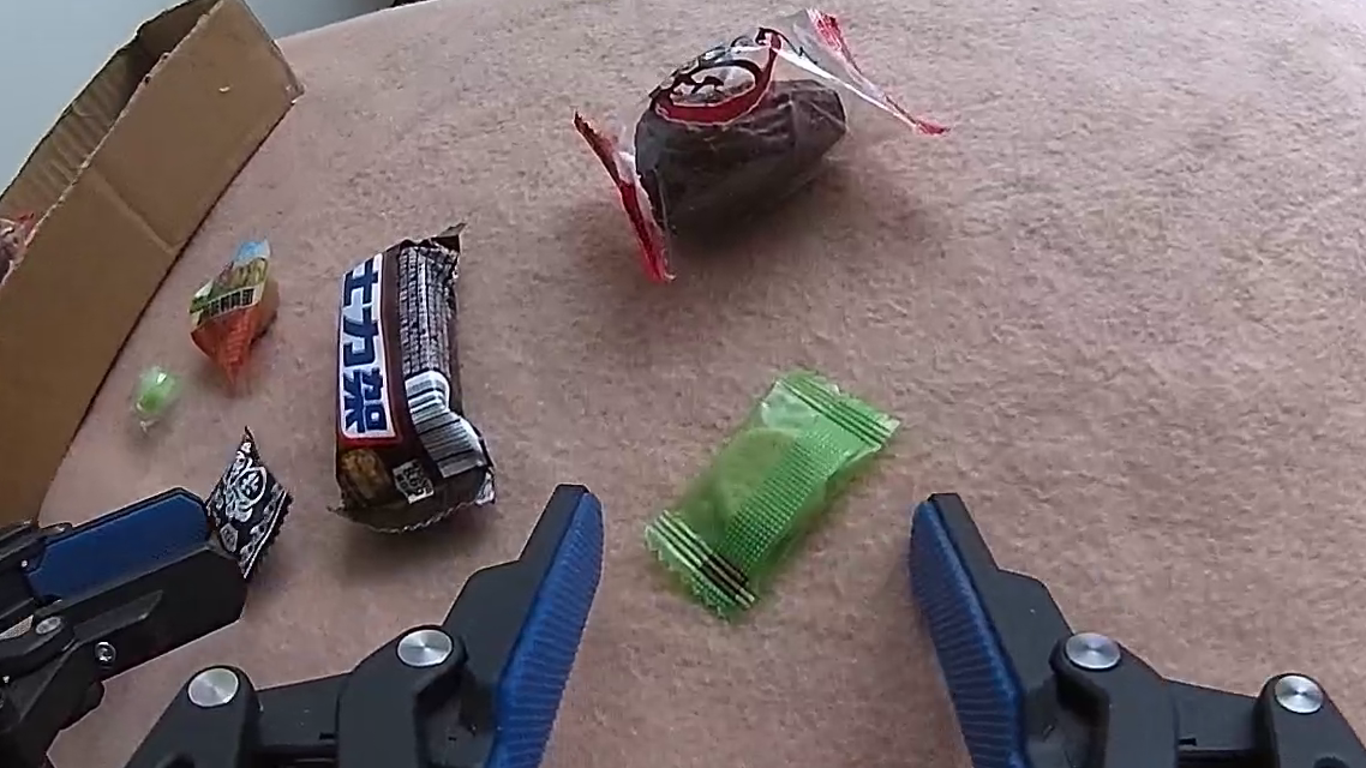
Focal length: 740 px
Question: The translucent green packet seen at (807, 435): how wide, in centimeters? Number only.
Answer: 2

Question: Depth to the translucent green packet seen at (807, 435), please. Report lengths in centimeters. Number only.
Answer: 13

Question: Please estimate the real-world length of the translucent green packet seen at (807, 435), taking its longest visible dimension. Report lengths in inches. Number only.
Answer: 2

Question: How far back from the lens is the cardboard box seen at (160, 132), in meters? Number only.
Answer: 0.22

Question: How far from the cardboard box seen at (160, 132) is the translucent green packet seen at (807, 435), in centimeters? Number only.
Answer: 28

